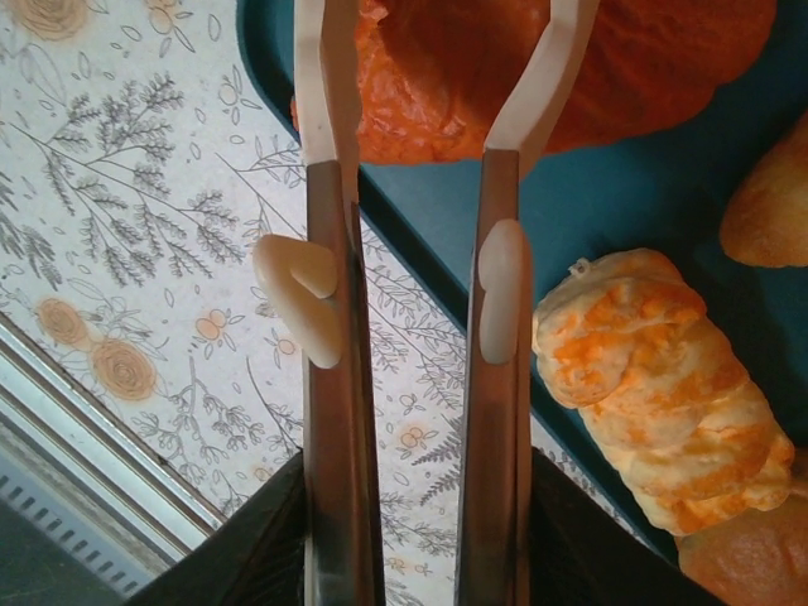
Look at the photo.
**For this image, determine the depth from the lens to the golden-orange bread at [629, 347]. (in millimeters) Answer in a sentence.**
The depth of the golden-orange bread at [629, 347] is 163 mm.

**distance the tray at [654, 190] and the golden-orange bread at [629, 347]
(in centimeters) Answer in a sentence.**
Going straight from the tray at [654, 190] to the golden-orange bread at [629, 347] covers 6.1 cm.

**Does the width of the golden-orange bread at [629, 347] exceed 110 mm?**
No

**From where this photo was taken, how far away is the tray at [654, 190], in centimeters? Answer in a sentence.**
The tray at [654, 190] has a depth from the camera of 17.9 cm.

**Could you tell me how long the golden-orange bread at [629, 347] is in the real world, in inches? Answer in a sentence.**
Judging from the image, the golden-orange bread at [629, 347] is about 4.3 in long.

